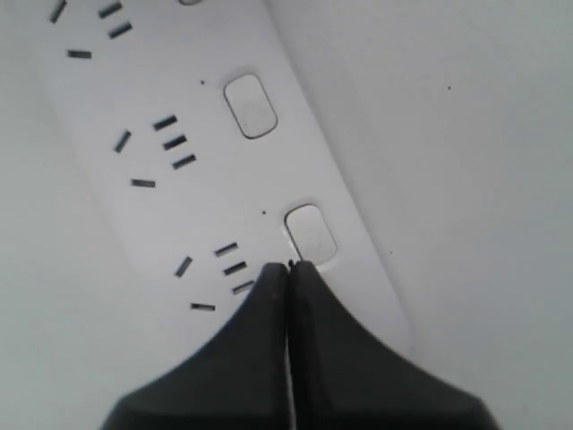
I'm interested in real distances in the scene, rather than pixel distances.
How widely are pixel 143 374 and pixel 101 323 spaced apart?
2.4cm

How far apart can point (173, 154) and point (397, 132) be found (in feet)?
0.244

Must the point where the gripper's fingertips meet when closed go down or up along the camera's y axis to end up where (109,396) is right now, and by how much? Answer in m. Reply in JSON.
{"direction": "down", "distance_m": 0.042}

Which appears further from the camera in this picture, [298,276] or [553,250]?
[553,250]

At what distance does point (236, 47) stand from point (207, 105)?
0.020 meters

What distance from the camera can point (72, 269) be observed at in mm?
161

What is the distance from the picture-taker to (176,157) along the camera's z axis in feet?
0.470

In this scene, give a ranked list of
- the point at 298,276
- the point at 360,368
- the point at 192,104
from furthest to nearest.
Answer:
the point at 192,104, the point at 298,276, the point at 360,368

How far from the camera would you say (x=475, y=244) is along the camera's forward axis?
0.496ft

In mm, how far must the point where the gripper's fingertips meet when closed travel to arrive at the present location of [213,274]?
39

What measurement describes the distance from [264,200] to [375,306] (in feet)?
0.174

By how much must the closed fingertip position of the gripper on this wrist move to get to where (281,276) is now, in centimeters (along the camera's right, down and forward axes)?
(-0.3, -1.2, -1.2)

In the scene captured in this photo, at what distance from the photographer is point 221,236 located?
0.482ft

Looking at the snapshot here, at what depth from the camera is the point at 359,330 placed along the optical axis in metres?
0.083

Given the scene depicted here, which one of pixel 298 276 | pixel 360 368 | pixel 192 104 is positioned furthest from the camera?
pixel 192 104

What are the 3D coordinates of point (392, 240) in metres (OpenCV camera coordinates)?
(0.037, 0.016, 0.152)

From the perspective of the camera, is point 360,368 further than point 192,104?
No

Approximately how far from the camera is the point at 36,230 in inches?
6.33

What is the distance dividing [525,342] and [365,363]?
113mm

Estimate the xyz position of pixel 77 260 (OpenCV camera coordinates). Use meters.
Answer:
(-0.075, 0.024, 0.161)

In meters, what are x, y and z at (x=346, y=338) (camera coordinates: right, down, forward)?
(0.011, 0.025, 0.079)

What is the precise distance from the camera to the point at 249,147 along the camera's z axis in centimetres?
14.3

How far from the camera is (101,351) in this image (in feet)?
0.533

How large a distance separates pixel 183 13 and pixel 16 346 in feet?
0.439

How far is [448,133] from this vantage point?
148 mm

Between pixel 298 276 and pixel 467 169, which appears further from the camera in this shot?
pixel 467 169

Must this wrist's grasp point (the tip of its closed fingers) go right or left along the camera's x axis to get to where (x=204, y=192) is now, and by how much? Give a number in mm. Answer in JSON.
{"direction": "left", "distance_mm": 28}
